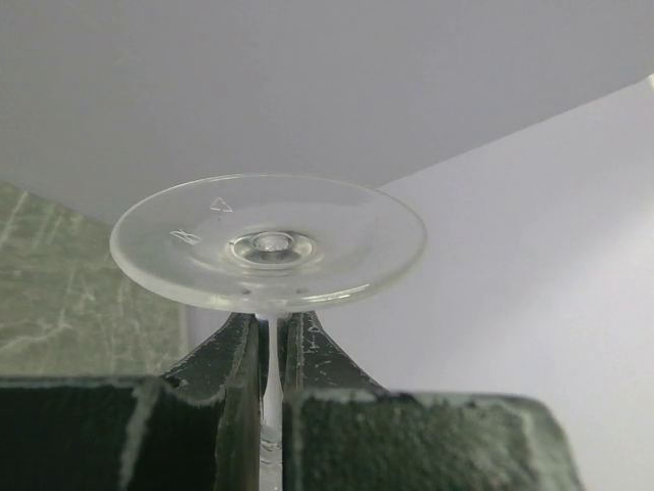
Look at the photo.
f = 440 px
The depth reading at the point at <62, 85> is 19.4 in.
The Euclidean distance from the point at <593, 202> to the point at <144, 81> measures 25.5 in.
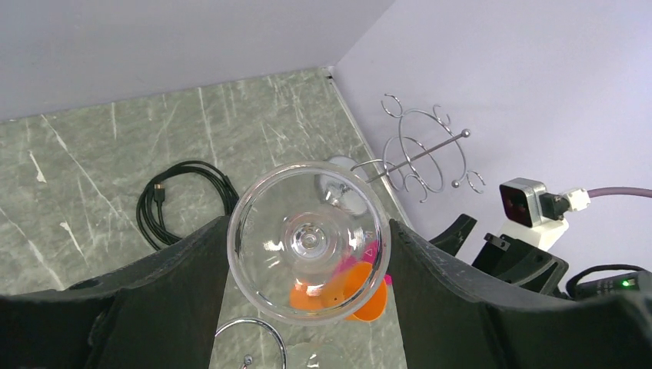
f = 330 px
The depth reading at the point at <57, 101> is 18.3 in.
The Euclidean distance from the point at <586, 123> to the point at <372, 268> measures 23.6 in.
